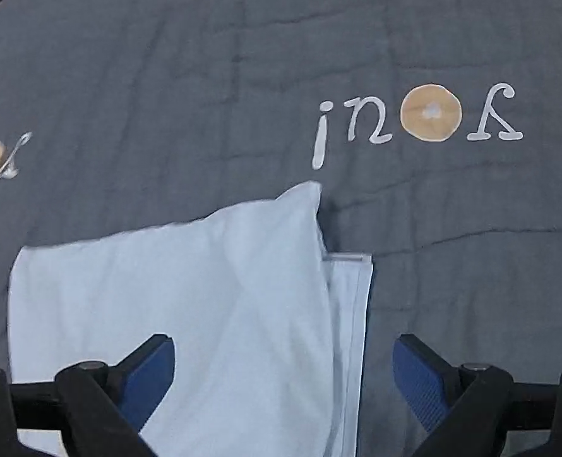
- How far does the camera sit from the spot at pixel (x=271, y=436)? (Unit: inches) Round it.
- Depth: 13 in.
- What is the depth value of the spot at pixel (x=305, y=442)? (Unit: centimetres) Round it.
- 32 cm, roughly.
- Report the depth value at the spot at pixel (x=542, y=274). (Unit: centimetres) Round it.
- The depth is 34 cm.
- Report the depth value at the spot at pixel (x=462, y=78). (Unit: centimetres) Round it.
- 42 cm from the camera.
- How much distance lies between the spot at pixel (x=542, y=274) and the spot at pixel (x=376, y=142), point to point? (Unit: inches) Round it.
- approx 7 in
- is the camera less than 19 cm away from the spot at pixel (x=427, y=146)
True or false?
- False.
